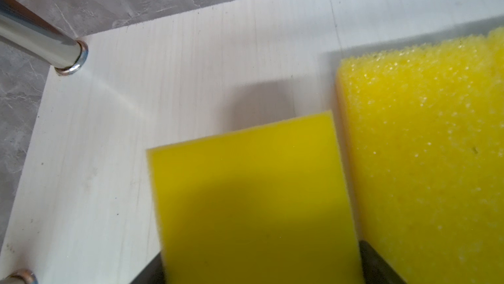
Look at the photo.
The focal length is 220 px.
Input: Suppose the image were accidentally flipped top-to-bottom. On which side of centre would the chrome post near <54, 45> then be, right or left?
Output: left
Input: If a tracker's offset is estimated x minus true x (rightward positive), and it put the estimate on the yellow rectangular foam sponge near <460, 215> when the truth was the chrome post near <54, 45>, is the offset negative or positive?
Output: positive
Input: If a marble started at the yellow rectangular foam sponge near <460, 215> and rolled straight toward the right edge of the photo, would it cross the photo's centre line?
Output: no
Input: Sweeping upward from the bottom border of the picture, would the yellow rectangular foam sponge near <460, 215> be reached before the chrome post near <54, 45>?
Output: yes
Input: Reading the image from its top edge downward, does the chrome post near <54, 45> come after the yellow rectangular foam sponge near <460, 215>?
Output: no
